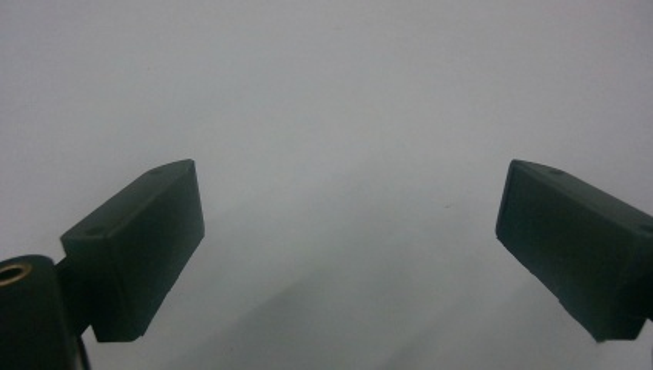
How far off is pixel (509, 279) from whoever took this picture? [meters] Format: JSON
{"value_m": 0.124}
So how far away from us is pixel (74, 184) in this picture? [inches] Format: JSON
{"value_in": 6.1}
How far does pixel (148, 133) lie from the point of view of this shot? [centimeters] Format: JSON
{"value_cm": 17.5}
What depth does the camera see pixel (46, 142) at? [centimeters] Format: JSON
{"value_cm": 17.2}
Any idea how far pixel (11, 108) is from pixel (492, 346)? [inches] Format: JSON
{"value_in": 10.5}
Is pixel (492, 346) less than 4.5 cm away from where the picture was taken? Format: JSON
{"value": false}
